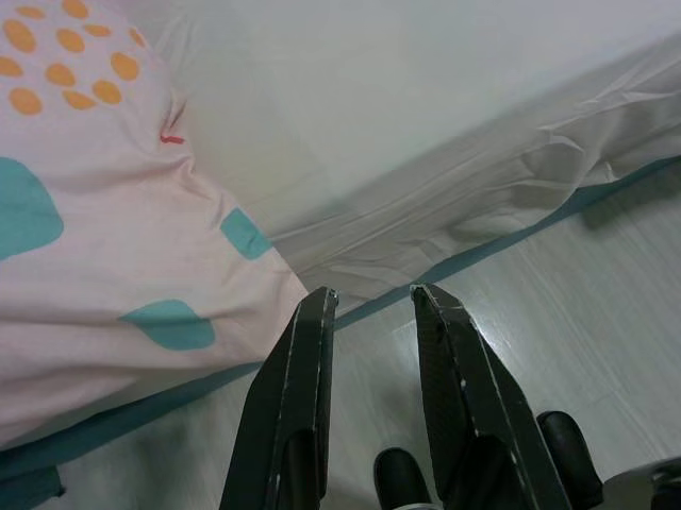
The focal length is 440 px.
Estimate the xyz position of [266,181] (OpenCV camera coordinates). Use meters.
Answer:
(-0.055, -0.050, 0.297)

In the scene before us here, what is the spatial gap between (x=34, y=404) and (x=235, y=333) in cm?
12.0

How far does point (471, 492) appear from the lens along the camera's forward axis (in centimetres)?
7.5

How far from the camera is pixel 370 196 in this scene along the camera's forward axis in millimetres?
311

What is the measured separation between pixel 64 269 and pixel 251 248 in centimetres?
8.6

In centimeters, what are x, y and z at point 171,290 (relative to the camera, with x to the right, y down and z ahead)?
(-8.5, 1.9, 20.9)

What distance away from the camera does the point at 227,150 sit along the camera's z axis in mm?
303

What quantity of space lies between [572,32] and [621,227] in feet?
1.676

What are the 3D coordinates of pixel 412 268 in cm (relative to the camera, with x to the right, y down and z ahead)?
(7.4, 1.7, 47.5)

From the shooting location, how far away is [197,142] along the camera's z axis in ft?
0.998

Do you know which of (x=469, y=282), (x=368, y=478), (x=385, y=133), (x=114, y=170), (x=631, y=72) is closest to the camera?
(x=114, y=170)

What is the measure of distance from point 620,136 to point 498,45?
0.502 feet

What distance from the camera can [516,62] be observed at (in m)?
0.343

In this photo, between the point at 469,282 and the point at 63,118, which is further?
the point at 469,282

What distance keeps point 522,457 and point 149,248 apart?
19.3 centimetres

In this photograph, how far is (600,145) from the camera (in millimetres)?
392

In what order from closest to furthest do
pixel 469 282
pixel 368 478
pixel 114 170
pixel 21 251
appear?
1. pixel 21 251
2. pixel 114 170
3. pixel 368 478
4. pixel 469 282

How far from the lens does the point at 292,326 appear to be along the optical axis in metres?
0.088

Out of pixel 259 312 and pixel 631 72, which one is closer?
pixel 259 312

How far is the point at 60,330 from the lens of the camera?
20.0 cm

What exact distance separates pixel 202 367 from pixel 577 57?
14.33 inches

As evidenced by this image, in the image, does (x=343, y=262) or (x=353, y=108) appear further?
(x=343, y=262)

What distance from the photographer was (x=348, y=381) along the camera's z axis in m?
0.680
